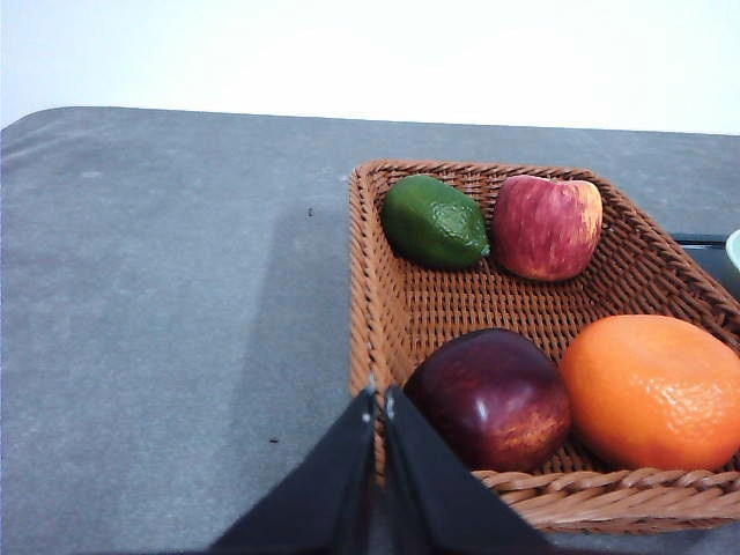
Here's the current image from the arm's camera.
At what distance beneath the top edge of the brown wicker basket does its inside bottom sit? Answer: 0.05 metres
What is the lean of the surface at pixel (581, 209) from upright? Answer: 38 deg
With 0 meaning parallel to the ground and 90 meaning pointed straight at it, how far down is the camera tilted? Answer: 33 deg
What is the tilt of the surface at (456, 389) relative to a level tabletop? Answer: 36 deg
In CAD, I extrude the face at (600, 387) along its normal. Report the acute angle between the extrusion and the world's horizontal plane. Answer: 36 deg
